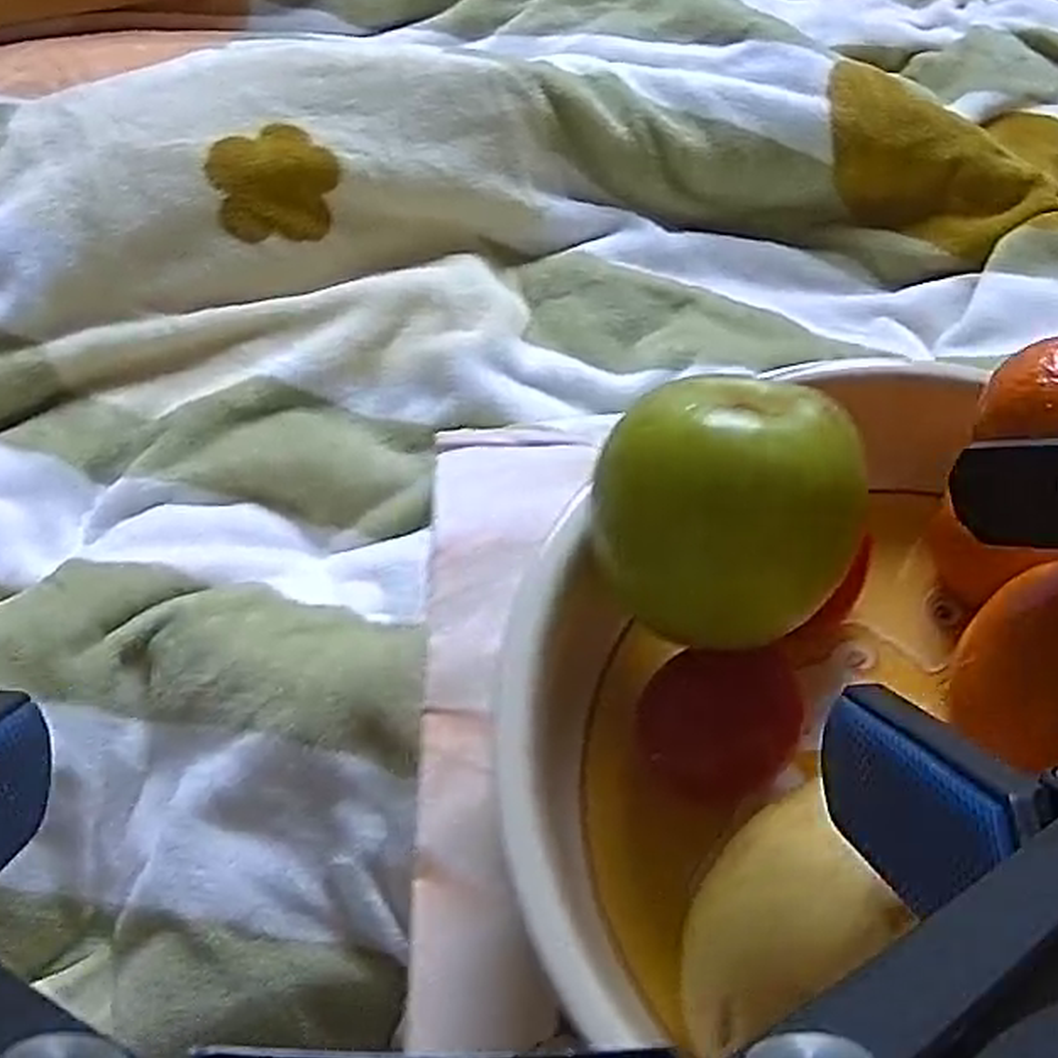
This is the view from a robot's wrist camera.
Before the grasp: does the round green apple fit within a 2 cm grip aperture?
=> nope
How far back from the lens is the round green apple? Roughly is fine.
=> 20 cm
I want to know how far the pale yellow fruit is from the camera. Roughly is fine.
=> 16 cm
